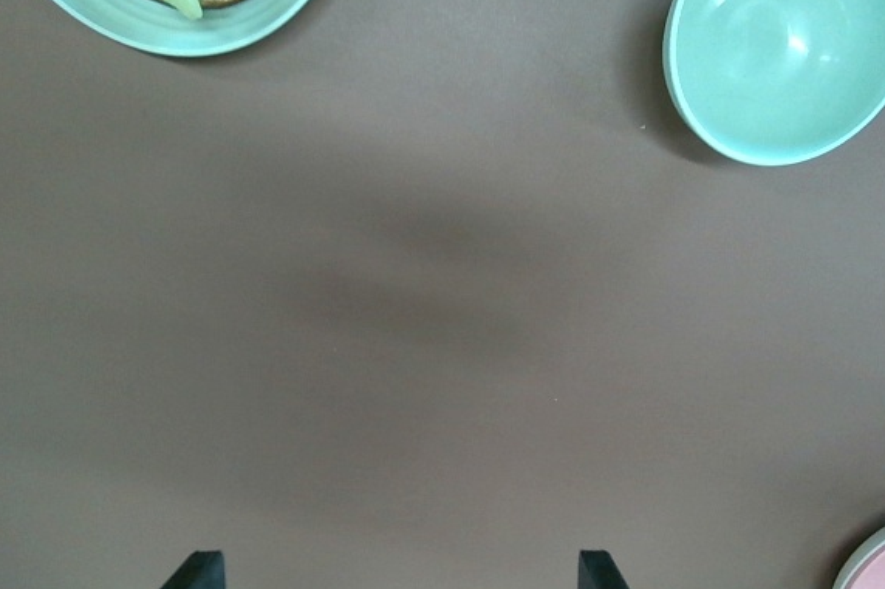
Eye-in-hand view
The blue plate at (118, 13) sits 13.9in from the gripper's fingertips.
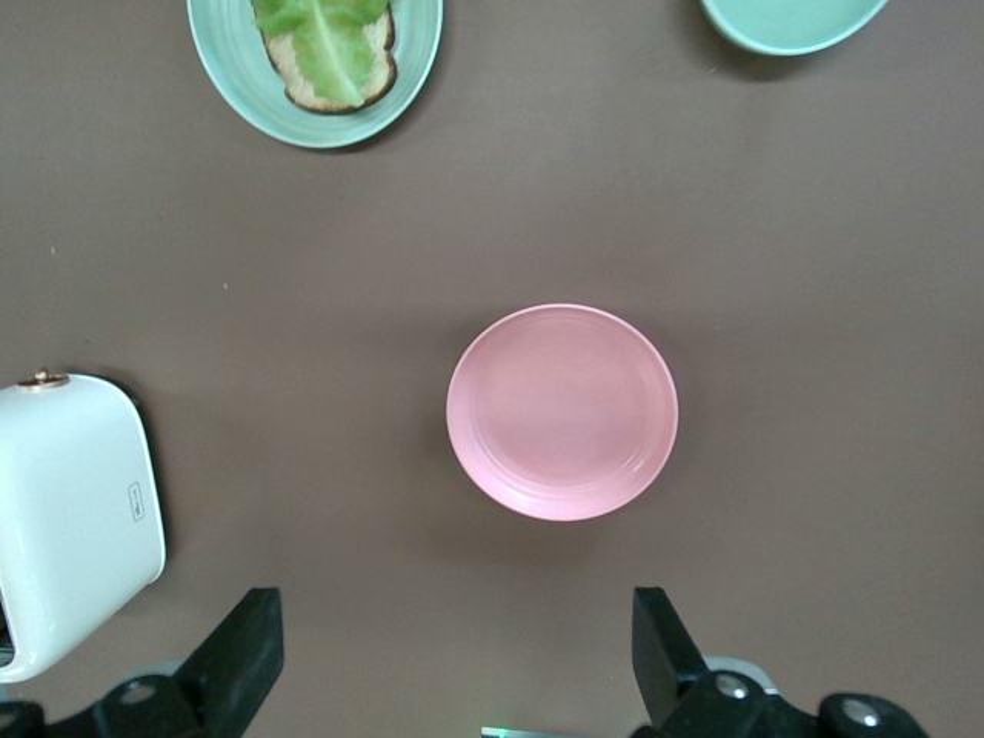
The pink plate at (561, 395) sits 14.9in from the gripper's fingertips.
